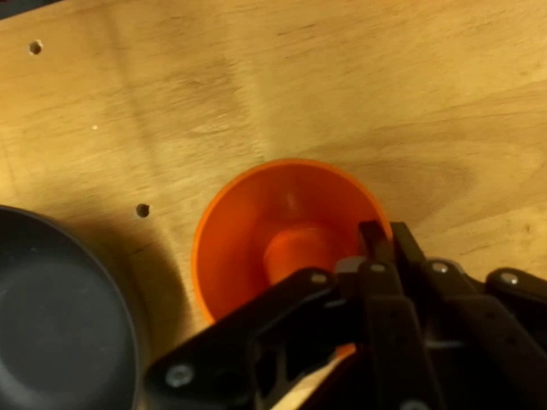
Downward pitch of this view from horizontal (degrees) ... 82
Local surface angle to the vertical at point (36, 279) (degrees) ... 87
